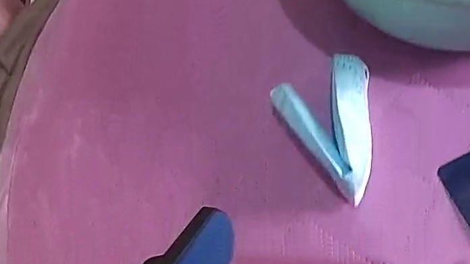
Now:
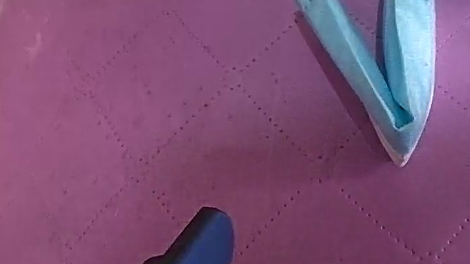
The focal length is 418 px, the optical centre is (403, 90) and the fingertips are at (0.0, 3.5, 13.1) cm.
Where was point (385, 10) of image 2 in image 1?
[333, 101]
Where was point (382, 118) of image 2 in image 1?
[338, 176]
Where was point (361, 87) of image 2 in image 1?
[322, 158]
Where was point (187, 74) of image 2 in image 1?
[200, 161]
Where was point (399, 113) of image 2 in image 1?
[349, 172]
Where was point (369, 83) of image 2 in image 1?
[326, 154]
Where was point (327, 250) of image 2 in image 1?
out of view
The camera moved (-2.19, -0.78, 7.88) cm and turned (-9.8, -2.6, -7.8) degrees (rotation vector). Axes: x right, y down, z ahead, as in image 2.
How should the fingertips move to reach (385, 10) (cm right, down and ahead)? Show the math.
Match in image 1: (333, 101)
Lens distortion: too large to triangulate
Depth: about 16.6 cm
Right of the camera = (x - centre x) * depth / focal length = (385 - 403) * 16.6 / 418 = -0.7 cm
Down from the camera = (y - centre y) * depth / focal length = (10 - 90) * 16.6 / 418 = -3.2 cm
Offset = (right, down, depth) - fingertips = (-0.7, -3.2, 16.6) - (0.0, 3.5, 13.1) = (-0.7, -6.7, 3.5) cm
Would the fingertips close on that exact spot? no
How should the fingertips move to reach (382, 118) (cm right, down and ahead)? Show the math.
Match in image 1: (338, 176)
Lens distortion: too large to triangulate
Depth: about 13.9 cm
Right of the camera = (x - centre x) * depth / focal length = (382 - 403) * 13.9 / 418 = -0.7 cm
Down from the camera = (y - centre y) * depth / focal length = (118 - 90) * 13.9 / 418 = 0.9 cm
Offset = (right, down, depth) - fingertips = (-0.7, 0.9, 13.9) - (0.0, 3.5, 13.1) = (-0.7, -2.6, 0.8) cm
Would the fingertips close on that exact spot? no
